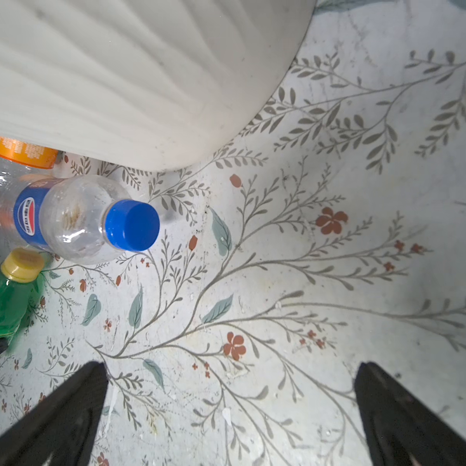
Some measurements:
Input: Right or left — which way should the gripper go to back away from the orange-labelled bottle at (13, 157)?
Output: right
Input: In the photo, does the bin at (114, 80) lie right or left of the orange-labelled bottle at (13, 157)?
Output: right
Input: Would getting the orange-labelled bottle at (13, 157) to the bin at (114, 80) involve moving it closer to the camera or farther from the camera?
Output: closer
